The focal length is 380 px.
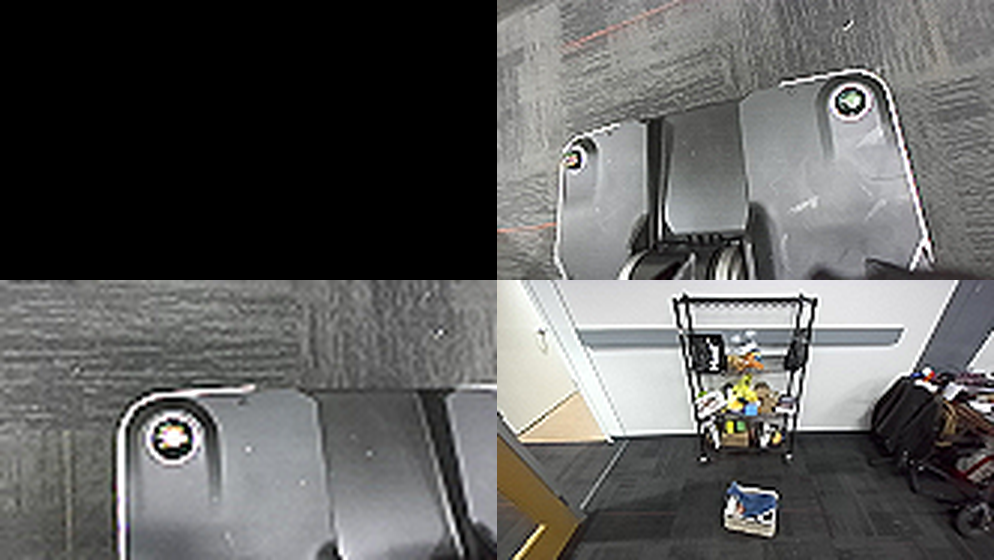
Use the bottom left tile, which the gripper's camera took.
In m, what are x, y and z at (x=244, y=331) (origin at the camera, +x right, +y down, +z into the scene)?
(-0.006, -0.165, 0.722)

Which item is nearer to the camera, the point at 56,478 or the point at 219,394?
the point at 219,394

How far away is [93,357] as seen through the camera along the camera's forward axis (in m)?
0.66

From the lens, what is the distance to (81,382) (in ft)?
2.13

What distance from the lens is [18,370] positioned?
2.077 feet

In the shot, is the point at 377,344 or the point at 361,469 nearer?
the point at 361,469

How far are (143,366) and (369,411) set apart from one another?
395mm

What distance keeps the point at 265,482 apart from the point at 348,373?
0.42m

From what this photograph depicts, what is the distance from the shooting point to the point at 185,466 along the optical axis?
1.297 feet

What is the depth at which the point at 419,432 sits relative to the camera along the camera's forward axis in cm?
50.5

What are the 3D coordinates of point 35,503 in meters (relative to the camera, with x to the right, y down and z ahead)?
(-0.330, 0.131, 0.607)

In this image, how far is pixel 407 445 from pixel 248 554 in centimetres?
26.6

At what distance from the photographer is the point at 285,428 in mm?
433

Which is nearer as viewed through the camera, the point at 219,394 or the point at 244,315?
the point at 219,394

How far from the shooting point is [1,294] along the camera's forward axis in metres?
0.65

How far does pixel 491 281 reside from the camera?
2.852 feet

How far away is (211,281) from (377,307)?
1.160 ft

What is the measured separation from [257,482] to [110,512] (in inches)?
13.04

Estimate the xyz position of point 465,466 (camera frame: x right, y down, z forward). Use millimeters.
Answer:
(290, 61, 471)

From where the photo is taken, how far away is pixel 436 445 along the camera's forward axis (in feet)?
1.63

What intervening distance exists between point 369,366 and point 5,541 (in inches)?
27.92
